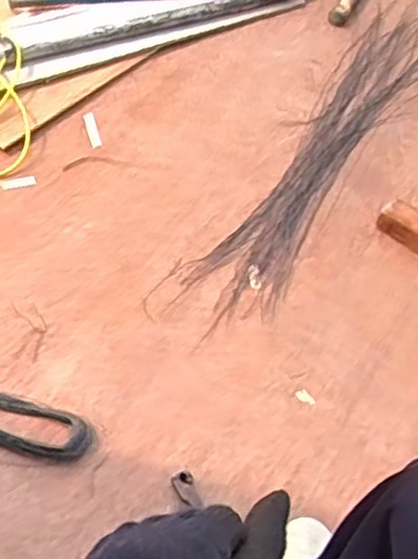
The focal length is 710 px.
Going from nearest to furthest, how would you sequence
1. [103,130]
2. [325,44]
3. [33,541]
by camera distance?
[33,541]
[103,130]
[325,44]

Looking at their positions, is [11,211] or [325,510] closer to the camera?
[325,510]

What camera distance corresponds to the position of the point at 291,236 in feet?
4.07

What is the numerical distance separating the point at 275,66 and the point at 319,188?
1.231 ft

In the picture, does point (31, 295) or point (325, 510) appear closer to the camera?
point (325, 510)

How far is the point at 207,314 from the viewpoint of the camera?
3.680 ft

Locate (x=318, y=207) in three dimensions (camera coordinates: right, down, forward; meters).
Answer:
(0.192, -0.127, 1.288)

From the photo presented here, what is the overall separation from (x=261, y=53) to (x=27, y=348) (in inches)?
35.21

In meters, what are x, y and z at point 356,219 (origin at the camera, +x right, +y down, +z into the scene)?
(0.259, -0.105, 1.287)

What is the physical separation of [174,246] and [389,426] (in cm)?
44.1

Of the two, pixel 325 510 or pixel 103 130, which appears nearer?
pixel 325 510

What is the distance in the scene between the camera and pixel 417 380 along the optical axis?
3.686 ft

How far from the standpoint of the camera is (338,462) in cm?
101.1

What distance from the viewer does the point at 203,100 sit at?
1439 mm

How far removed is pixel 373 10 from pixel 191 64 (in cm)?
49.8

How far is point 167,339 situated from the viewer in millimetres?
1092

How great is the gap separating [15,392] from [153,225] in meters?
0.38

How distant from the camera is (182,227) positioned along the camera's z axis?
121.8 centimetres

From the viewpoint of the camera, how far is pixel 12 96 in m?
1.31

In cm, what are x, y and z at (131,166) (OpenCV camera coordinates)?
(-14.0, -20.3, 128.2)

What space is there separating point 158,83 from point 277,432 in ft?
2.54

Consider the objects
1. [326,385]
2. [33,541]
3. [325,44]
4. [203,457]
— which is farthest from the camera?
[325,44]

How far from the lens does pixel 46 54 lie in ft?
4.51
